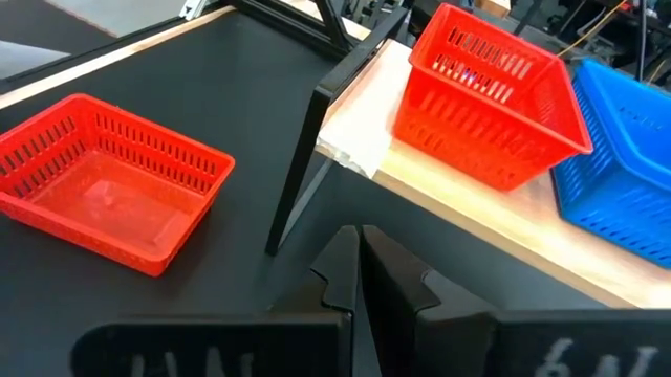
At what distance from the camera does pixel (102, 280) appear? (in millimetres) 260 mm
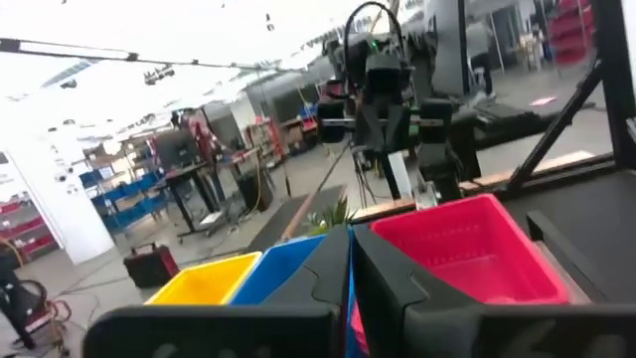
At what distance from the camera does pixel (458, 266) appear? (in millimetres) 327 mm
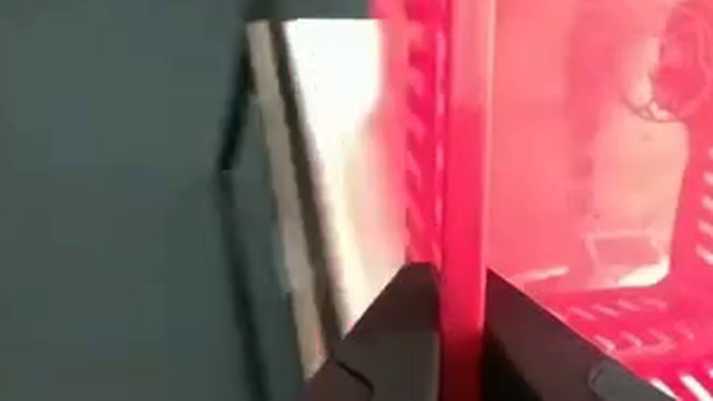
At what distance from the camera does pixel (445, 239) appear? (in millimetres) 87 mm
